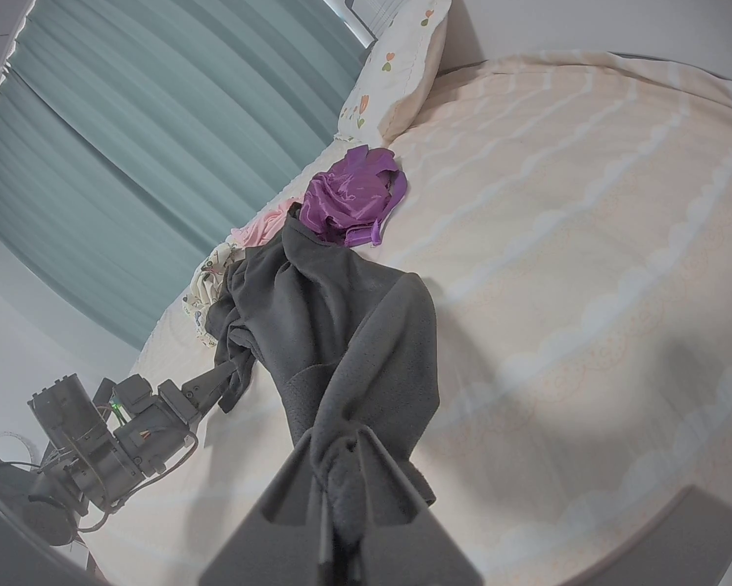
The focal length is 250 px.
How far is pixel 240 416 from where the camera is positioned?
0.248 m

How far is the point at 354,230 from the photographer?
31.5 cm

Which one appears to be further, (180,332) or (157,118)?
(157,118)

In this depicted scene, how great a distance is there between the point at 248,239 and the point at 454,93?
54.1cm

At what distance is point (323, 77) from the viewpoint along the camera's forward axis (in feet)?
3.684

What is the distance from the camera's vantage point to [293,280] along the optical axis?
236 mm

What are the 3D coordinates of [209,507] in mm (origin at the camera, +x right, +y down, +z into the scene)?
(-153, 223, 181)

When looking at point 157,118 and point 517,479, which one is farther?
point 157,118

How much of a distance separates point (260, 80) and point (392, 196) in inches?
54.93

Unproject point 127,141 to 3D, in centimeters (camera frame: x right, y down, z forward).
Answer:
(-144.1, -96.8, 100.9)

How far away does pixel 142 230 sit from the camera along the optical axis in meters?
1.390

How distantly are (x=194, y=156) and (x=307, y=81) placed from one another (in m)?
0.799

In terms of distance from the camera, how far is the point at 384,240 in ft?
0.937

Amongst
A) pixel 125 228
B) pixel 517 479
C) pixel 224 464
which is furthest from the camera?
pixel 125 228

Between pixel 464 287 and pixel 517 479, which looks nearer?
pixel 517 479

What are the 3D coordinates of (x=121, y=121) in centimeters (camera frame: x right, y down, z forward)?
(-143.9, -107.1, 92.3)

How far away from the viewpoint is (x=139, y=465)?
0.151 meters

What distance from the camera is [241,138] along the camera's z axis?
1219 millimetres

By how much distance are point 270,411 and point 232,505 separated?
10.1 centimetres

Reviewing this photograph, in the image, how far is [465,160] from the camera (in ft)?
0.942

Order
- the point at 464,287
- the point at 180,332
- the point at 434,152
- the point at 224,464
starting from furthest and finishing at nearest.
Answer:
the point at 180,332 → the point at 434,152 → the point at 224,464 → the point at 464,287

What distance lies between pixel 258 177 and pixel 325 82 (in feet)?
2.243

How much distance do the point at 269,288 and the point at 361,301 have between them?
12.3cm
